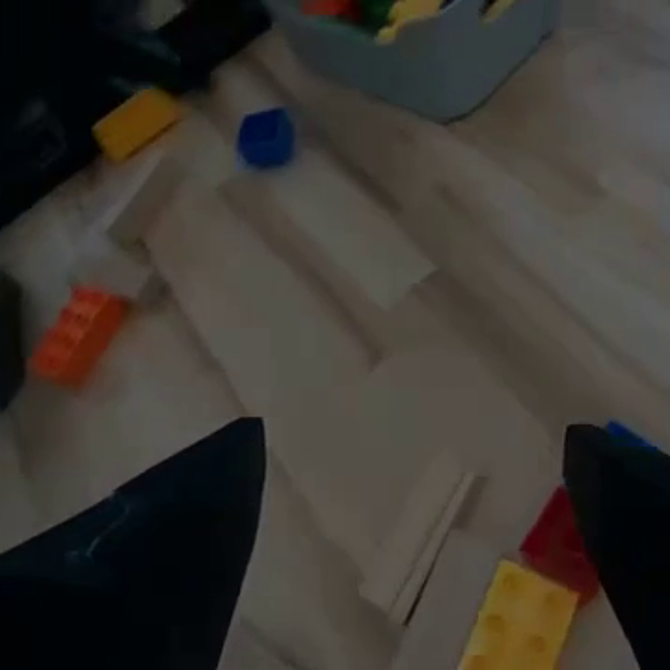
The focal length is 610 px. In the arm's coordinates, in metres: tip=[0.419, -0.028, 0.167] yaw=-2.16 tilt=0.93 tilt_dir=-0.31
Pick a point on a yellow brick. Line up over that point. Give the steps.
Yellow brick: pixel (520, 616)
Spot straight below the gripper: (530, 574)
Gap right in the image: about -0.007 m
Gap up in the image: about -0.015 m
Image right, in the arm's axes = (cos(yaw), sin(yaw)) = (cos(-2.16), sin(-2.16)) = (-0.556, -0.831)
Image up, in the arm's axes = (-sin(yaw), cos(yaw)) = (0.831, -0.556)
Move = gap right * image right + gap up * image up = -0.007 * (-0.556, -0.831) + (-0.015) * (0.831, -0.556) = (-0.009, 0.014) m
Goal = tip + move = (0.419, -0.028) + (-0.009, 0.014) = (0.410, -0.014) m
Length of the move = sqrt((-0.009)^2 + 0.014^2) = 0.017 m
Lined up already (within 0.02 m)? 0.017 < 0.02, so yes
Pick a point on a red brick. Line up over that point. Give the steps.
Red brick: pixel (561, 540)
Spot straight below the gripper: (530, 574)
Gap right in the image: about 0.013 m
Gap up in the image: about 0.012 m
Image right, in the arm's axes = (cos(yaw), sin(yaw)) = (cos(-2.16), sin(-2.16)) = (-0.556, -0.831)
Image up, in the arm's axes = (-sin(yaw), cos(yaw)) = (0.831, -0.556)
Move = gap right * image right + gap up * image up = 0.013 * (-0.556, -0.831) + 0.012 * (0.831, -0.556) = (0.003, -0.017) m
Goal = tip + move = (0.419, -0.028) + (0.003, -0.017) = (0.422, -0.045) m
Length of the move = sqrt(0.003^2 + (-0.017)^2) = 0.017 m
Lined up already (within 0.02 m)? 0.017 < 0.02, so yes
